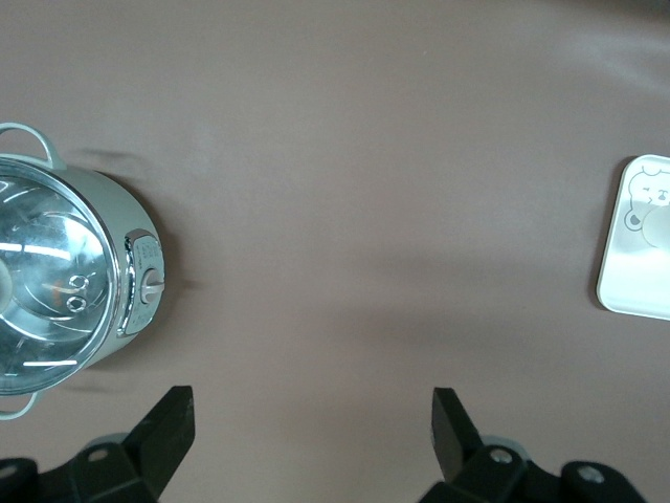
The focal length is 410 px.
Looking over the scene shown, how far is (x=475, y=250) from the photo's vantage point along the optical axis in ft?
1.839

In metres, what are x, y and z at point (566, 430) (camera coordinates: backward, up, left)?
(-0.591, -0.256, -0.336)

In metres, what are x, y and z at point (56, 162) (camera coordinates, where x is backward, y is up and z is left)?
(-0.410, 0.095, 0.288)

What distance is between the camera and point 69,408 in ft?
1.811

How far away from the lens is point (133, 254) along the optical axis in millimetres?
430

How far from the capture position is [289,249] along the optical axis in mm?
547

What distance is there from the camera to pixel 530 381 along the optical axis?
58.2 cm

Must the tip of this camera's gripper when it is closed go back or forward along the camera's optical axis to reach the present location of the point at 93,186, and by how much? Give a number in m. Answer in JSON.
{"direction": "forward", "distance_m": 0.275}

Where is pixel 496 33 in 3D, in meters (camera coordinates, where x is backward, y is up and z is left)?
(-0.534, 0.296, -0.210)

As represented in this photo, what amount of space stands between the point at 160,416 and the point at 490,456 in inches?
3.91

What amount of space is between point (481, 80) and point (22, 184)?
56.2 centimetres

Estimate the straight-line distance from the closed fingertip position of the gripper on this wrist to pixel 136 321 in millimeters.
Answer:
363

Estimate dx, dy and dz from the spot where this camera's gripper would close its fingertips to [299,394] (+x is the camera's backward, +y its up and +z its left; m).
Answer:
(-0.402, -0.131, 0.043)

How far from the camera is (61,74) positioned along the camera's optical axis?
51.0 cm

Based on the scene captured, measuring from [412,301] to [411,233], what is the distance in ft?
0.309

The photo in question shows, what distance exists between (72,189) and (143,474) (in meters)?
0.372

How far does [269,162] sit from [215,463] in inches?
16.76

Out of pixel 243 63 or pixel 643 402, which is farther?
pixel 643 402

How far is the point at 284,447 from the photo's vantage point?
573 millimetres

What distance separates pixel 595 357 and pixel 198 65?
2.234 ft

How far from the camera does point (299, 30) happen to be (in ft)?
1.707

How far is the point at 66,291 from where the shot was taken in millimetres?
494

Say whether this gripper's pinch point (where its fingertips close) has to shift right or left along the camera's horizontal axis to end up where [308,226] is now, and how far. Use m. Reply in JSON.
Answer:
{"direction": "left", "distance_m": 0.030}
